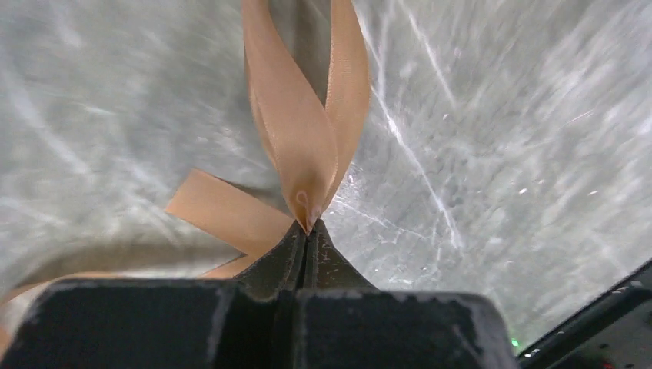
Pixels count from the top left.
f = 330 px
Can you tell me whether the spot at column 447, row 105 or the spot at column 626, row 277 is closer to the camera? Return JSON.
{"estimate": "spot at column 447, row 105"}
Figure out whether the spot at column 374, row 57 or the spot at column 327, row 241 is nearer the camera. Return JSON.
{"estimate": "spot at column 327, row 241"}
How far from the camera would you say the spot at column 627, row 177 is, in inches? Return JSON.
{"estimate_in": 7.4}
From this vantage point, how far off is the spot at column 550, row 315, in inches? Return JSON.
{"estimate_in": 9.2}
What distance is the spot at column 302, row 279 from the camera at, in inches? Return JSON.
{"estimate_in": 3.3}
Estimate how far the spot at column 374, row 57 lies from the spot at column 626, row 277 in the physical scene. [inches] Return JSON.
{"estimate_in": 9.2}
